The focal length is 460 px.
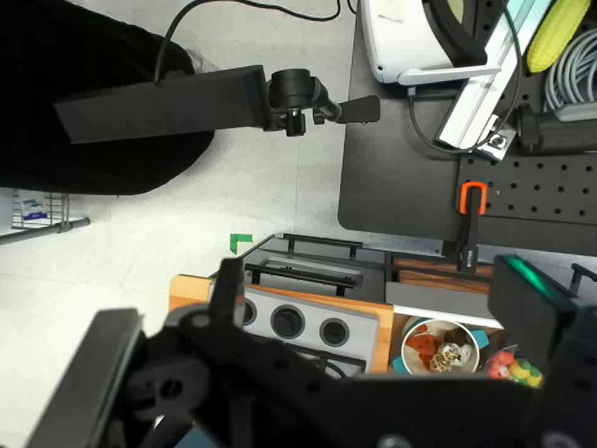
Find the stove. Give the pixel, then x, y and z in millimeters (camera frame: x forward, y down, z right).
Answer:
[310, 339], at (787, 199, 21)

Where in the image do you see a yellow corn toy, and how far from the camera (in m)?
[558, 35], 0.487 m

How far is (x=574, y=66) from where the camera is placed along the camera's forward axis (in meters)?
0.501

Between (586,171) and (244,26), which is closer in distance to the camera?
(586,171)

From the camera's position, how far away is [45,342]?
1.656 m

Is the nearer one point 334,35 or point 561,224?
point 561,224

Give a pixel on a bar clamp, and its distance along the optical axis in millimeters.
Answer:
(469, 239), 552 millimeters

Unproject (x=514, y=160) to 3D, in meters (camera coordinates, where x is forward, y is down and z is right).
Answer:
(0.548, -0.076, 0.258)

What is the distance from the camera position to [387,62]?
0.524 m

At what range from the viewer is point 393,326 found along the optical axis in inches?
31.80

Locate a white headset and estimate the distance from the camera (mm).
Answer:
[414, 37], 507 mm

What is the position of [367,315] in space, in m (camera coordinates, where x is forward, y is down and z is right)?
(0.762, 0.152, 0.115)

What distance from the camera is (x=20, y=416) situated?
172.6cm

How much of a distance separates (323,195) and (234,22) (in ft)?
1.872

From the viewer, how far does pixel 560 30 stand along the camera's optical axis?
485 millimetres

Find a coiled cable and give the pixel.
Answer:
(565, 78)

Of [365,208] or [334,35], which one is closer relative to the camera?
[365,208]

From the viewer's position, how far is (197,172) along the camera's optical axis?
140.5 centimetres

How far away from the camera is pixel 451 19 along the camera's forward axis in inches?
19.04

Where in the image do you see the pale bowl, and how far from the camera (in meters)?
(450,326), 0.816 meters

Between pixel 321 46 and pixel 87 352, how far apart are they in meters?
1.325

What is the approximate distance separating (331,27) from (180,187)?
655mm

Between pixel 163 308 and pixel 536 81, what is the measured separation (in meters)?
1.303
